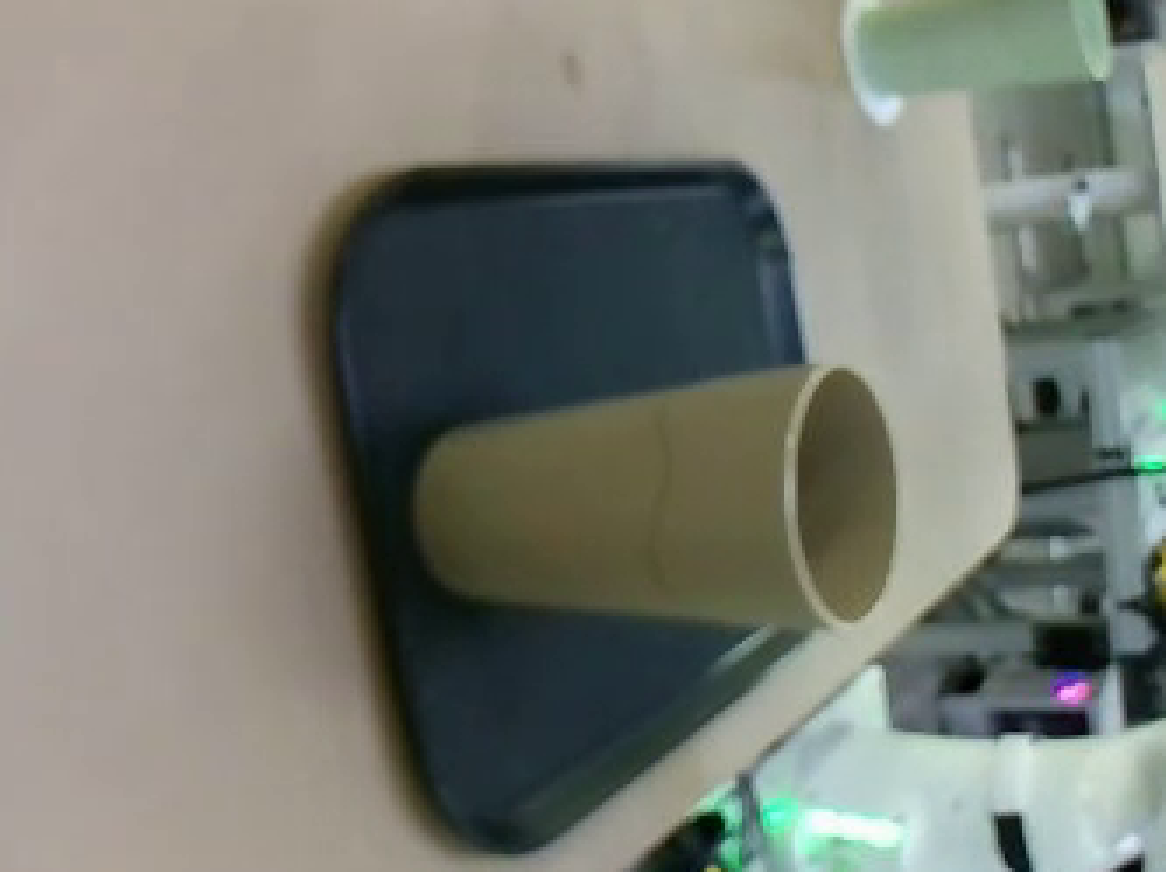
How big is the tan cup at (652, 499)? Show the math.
True span ≈ 16.9 cm
Edge pixels: (414, 499), (894, 499)
Span in pixels = 894 - 414 = 480 px
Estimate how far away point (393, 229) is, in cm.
44.9
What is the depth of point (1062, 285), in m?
3.412
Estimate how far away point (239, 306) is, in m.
0.388
